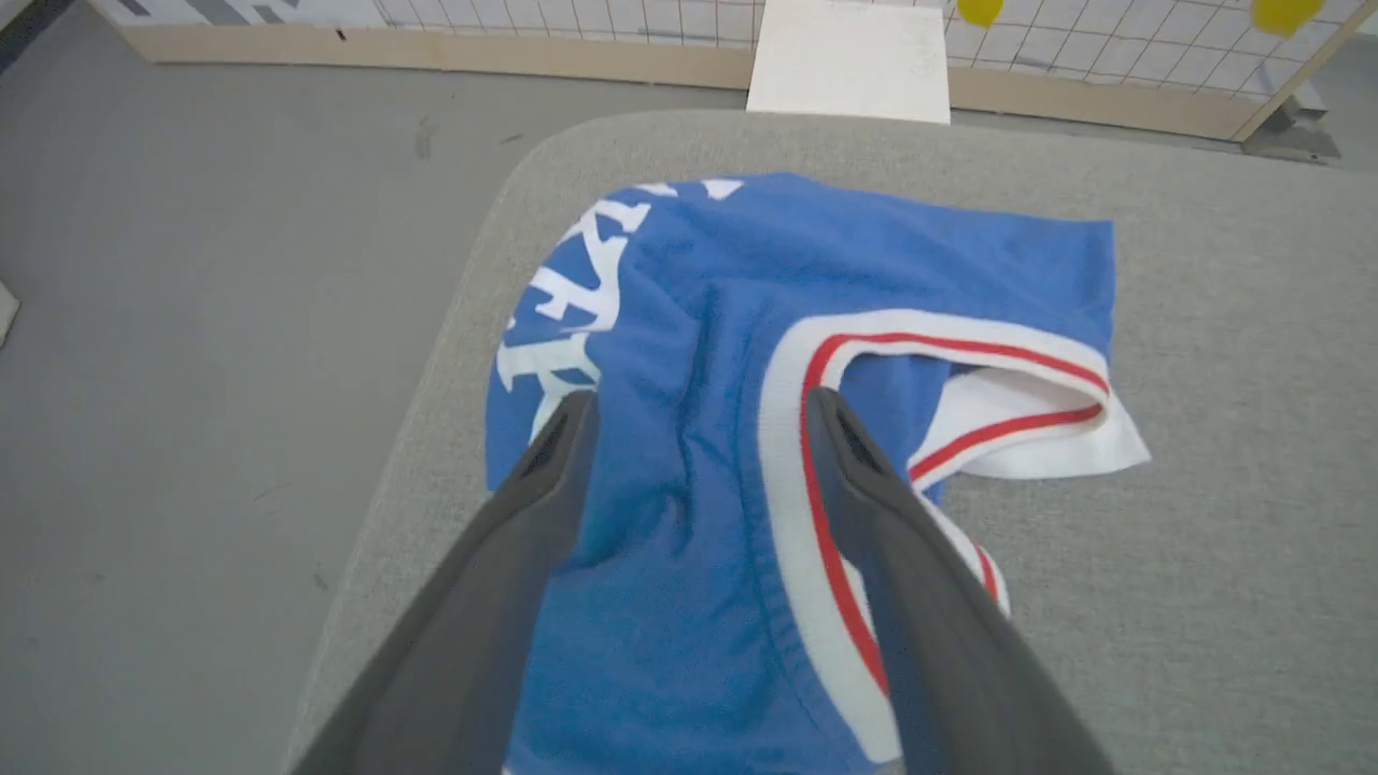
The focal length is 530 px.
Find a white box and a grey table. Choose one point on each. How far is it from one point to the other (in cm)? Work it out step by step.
White box: at (849, 59), depth ~ 57.3 cm
Grey table: at (1205, 602), depth ~ 15.1 cm
Difference across the image ~ 41.0 cm
Depth difference = 57.3 - 15.1 = 42.2 cm
Straight-line distance = sqrt(difference across the image**2 + depth difference**2) = sqrt(41.0**2 + 42.2**2) = 58.8 cm
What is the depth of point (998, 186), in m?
0.23
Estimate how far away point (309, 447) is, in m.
0.57
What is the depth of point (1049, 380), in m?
0.16
